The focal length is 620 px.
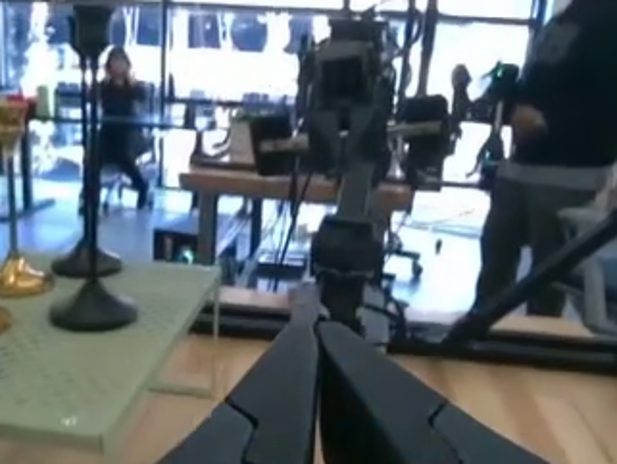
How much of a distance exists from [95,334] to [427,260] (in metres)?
3.38

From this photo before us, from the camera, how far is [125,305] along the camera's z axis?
48.7 cm

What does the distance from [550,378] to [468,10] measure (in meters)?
3.31

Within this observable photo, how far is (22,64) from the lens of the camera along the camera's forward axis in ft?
12.83

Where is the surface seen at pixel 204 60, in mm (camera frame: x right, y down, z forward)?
(-645, -1049, 3807)

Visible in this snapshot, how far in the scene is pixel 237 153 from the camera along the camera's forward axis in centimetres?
209.7

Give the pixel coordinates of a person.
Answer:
(579, 104)

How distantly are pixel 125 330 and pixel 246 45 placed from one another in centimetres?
354.0

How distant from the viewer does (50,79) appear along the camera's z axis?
3.93m

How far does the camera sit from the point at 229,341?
801mm

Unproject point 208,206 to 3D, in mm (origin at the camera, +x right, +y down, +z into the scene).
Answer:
(-333, -81, 2038)

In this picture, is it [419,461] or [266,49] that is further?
[266,49]

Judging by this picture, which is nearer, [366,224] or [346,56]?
[346,56]

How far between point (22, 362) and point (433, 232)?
374.7cm

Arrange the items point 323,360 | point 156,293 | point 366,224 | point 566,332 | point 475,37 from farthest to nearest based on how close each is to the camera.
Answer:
point 475,37 > point 566,332 > point 366,224 > point 156,293 > point 323,360

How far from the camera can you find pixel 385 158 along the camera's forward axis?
24.50 inches

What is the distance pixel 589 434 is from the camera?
26.11 inches

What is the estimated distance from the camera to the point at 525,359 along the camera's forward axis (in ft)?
2.70
